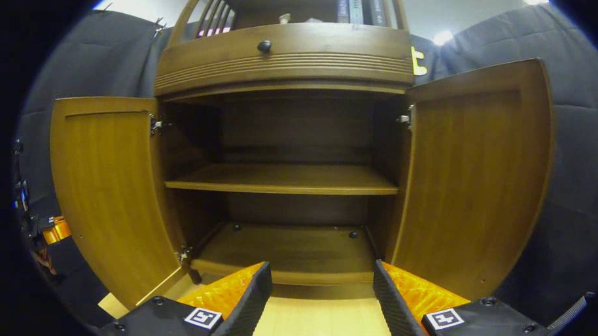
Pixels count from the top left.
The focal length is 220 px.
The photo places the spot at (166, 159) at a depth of 44.0 centimetres.
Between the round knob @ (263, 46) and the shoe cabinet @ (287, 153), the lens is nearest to the round knob.
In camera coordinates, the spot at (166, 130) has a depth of 43.2 centimetres.
